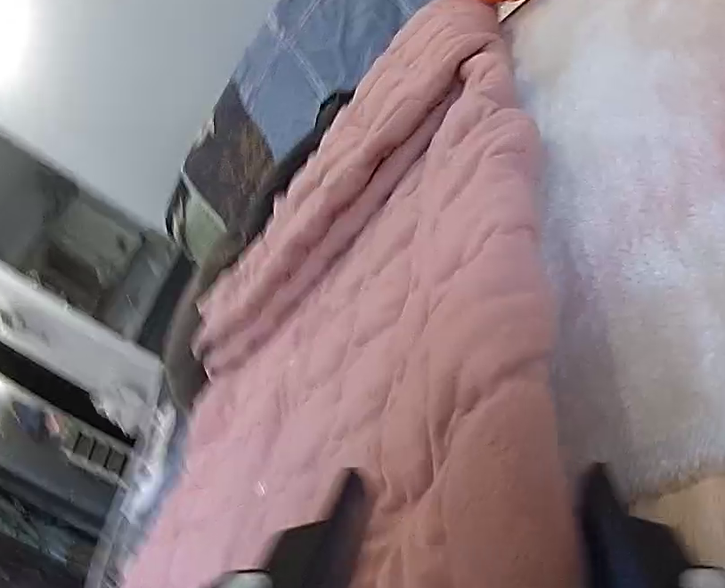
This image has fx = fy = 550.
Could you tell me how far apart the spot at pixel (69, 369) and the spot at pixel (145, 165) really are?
2.05 m

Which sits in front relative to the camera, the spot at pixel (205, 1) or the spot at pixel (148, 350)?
the spot at pixel (205, 1)

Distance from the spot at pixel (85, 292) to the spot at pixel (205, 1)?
2.97 m

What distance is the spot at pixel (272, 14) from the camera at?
1.33 m

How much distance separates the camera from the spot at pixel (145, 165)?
1.96 m

